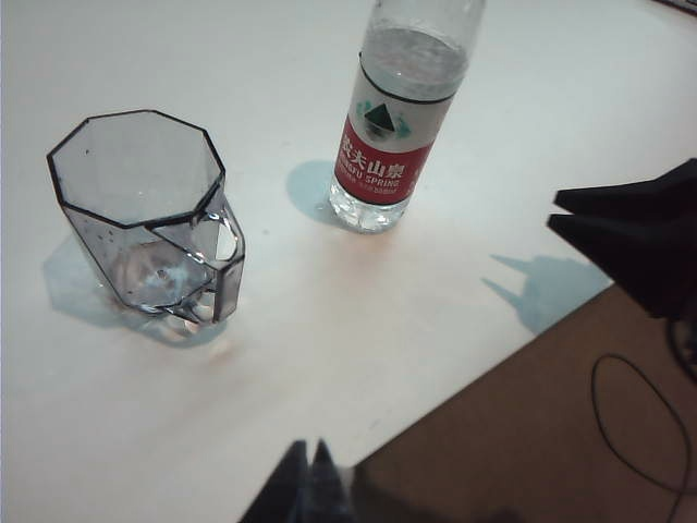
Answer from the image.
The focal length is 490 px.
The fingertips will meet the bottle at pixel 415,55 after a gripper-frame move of 38 mm right, 48 mm up and 222 mm forward.
